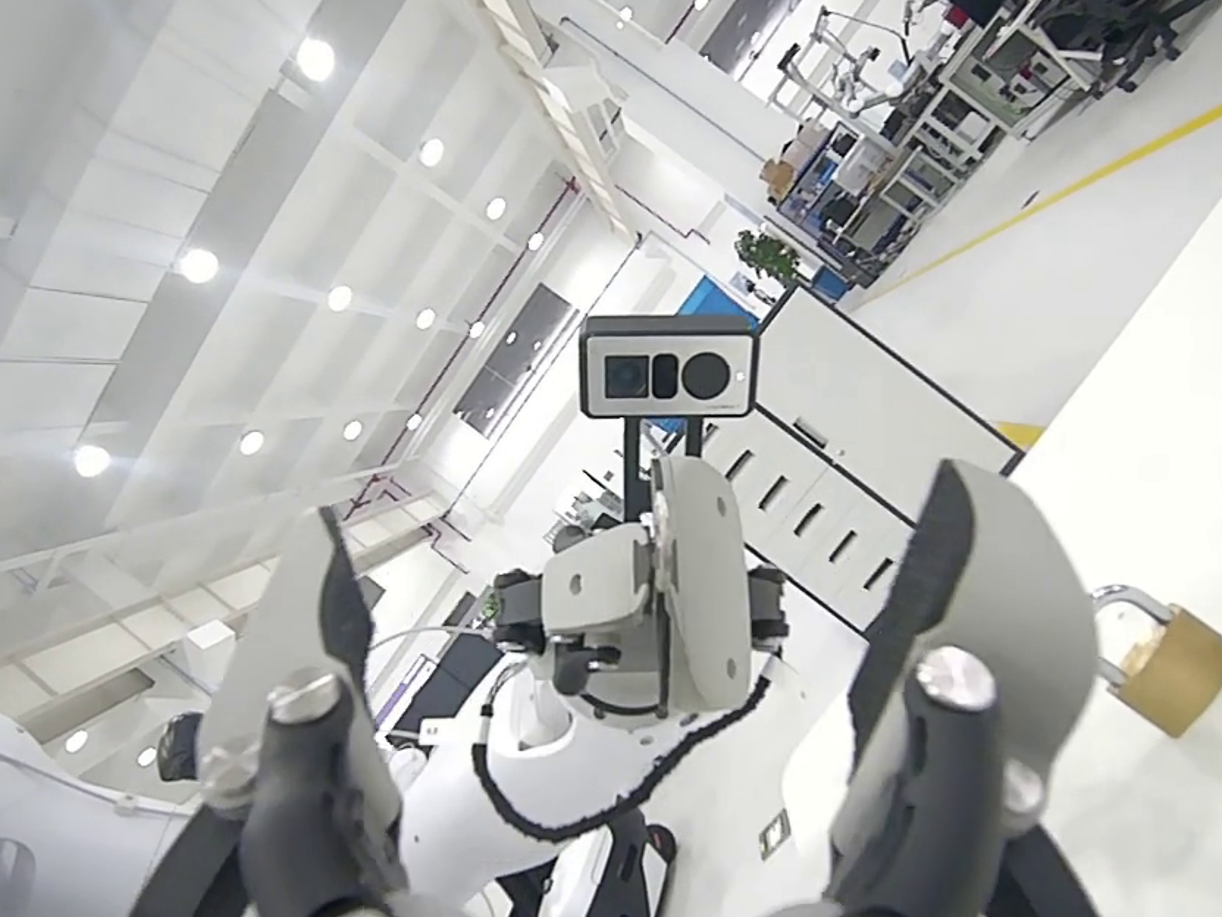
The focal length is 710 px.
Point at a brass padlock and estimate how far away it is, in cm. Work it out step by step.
Pixel: (1180, 670)
Edge pixels: (1118, 697), (1181, 609)
Span in the image = sqrt((1181 - 1118)**2 + (697 - 609)**2) = 108 px
True span ~ 4.4 cm
Depth = focal length * true span / span in the image = 710 * 4.4 / 108 = 28.9 cm
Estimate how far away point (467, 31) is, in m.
5.172
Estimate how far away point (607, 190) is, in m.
7.032
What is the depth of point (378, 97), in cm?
468.6
